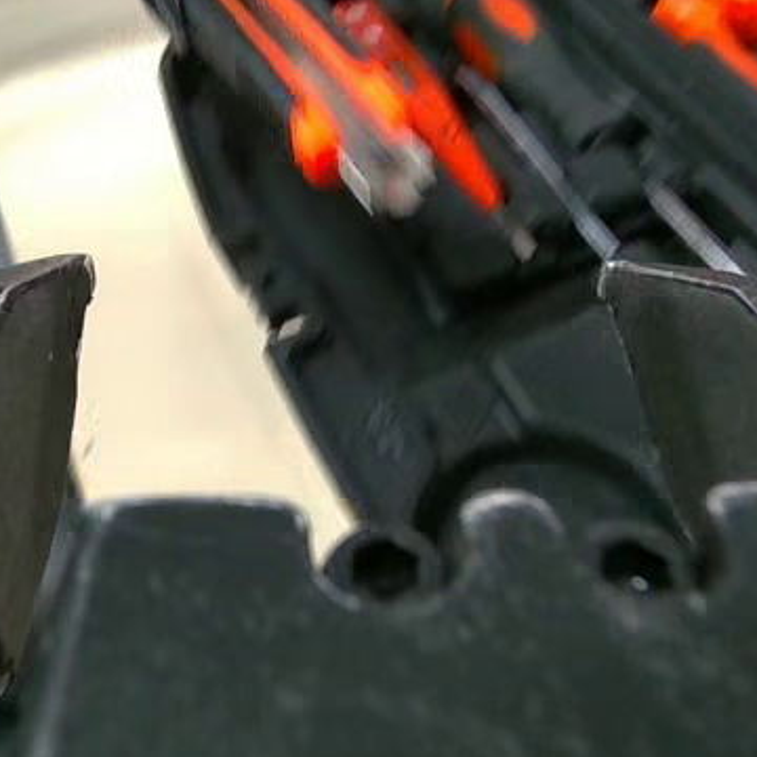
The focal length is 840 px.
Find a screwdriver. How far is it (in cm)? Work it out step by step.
Position in the image: (257, 26)
Edges: (254, 96), (335, 26)
Apparent size = √((335 - 254)² + (96 - 26)²) = 107 px
Actual size ≈ 2.8 cm
Distance from the camera = focal length × actual size / apparent size = 840 × 2.8 / 107 = 22.0 cm
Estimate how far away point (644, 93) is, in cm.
25.2
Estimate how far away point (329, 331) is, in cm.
21.0
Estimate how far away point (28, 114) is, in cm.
31.3
